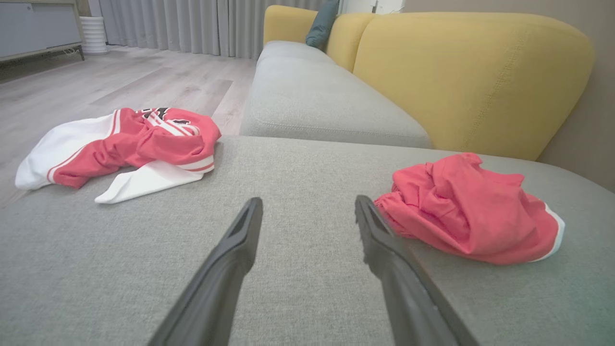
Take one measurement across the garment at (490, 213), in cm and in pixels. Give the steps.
Actual size ≈ 19.4 cm
Endpoints: (393, 178), (561, 239)
Size in pixels = √((561 - 393)² + (239 - 178)²) = 179 px
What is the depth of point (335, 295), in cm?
19.5
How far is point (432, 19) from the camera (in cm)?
84.4
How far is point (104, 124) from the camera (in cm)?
34.1
